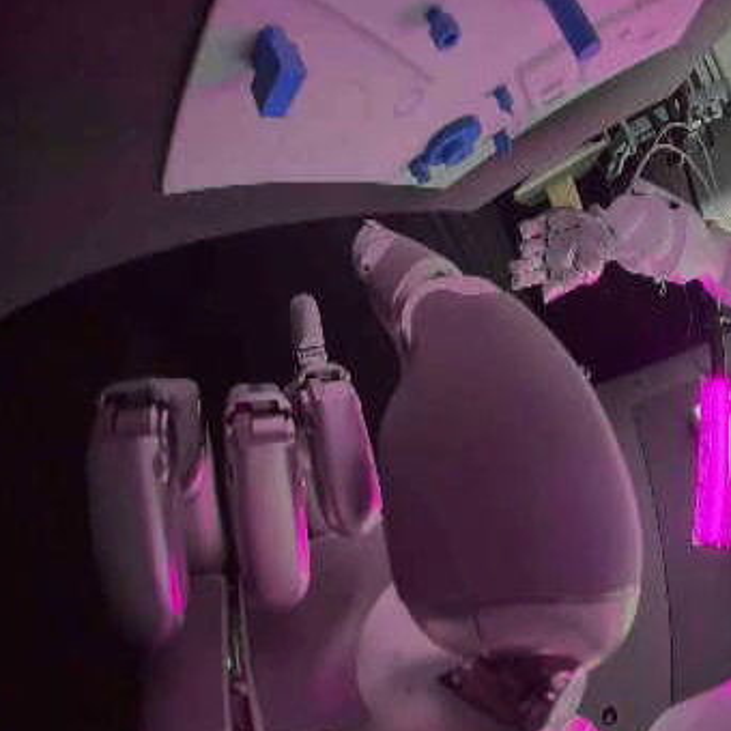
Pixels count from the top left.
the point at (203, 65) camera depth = 3.3 inches
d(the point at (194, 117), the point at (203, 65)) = 1.0 inches
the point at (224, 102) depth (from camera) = 4.2 inches
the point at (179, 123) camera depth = 4.0 inches
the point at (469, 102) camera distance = 7.8 inches
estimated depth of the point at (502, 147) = 11.1 inches
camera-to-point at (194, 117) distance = 4.1 inches
